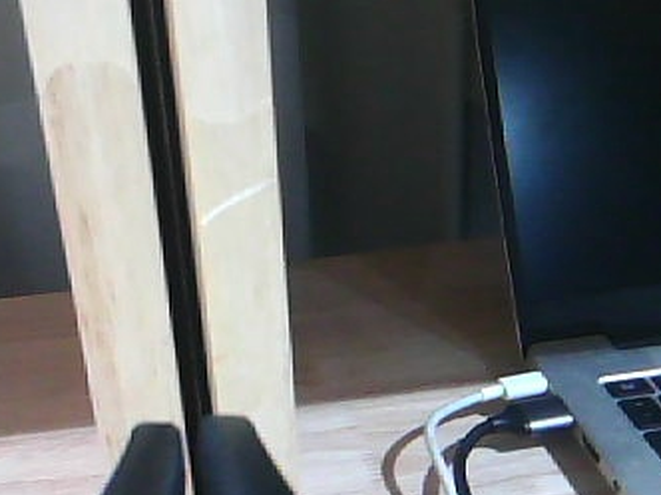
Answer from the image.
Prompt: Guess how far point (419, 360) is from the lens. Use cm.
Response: 43.5

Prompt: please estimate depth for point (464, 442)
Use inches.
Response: 14.2

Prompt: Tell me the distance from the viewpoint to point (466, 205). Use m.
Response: 0.605

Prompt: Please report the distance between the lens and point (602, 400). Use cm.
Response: 38.1

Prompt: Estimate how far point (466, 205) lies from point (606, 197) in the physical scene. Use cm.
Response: 18.5

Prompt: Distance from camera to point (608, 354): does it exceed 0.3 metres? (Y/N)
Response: Y

